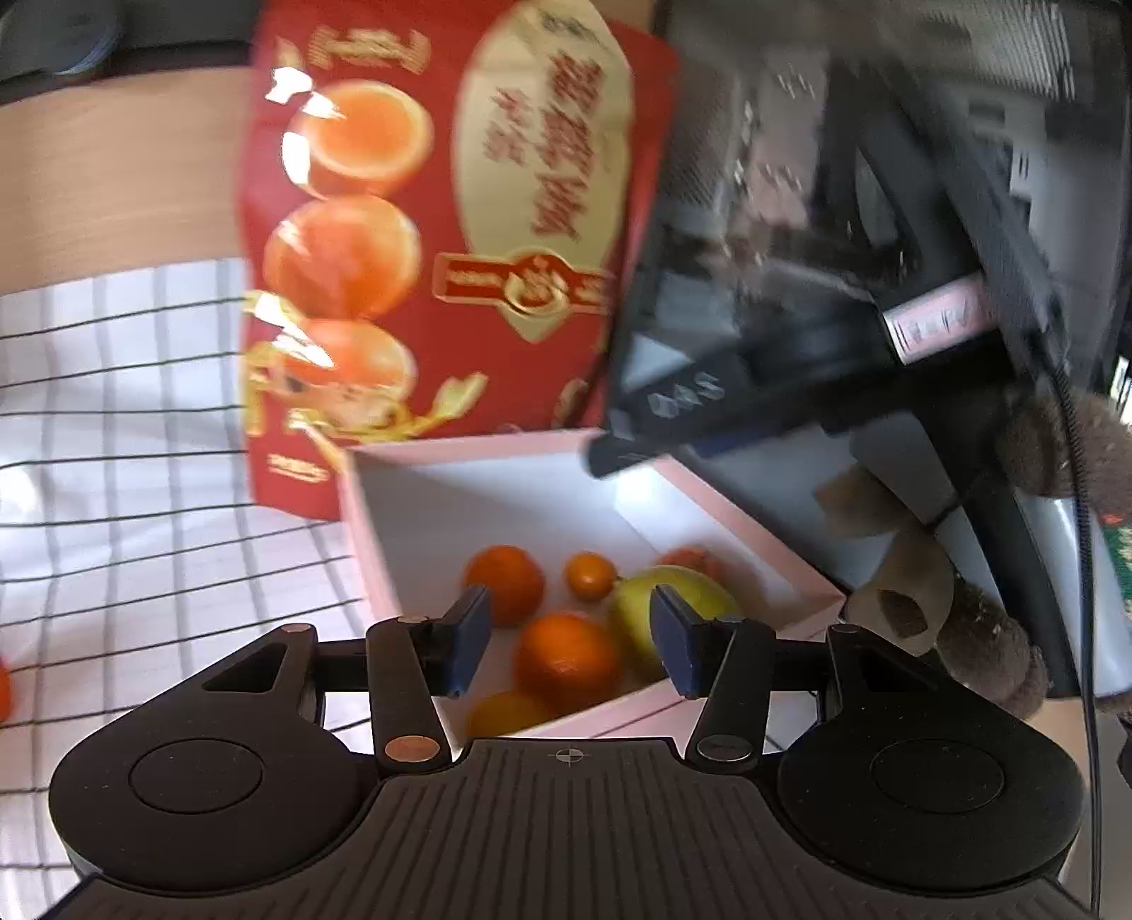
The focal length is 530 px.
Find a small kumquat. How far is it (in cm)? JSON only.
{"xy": [591, 574], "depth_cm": 29.1}
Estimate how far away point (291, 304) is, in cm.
26.3
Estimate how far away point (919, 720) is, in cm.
5.7
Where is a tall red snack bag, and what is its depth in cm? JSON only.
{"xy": [453, 234], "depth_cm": 27.0}
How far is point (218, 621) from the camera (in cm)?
23.0
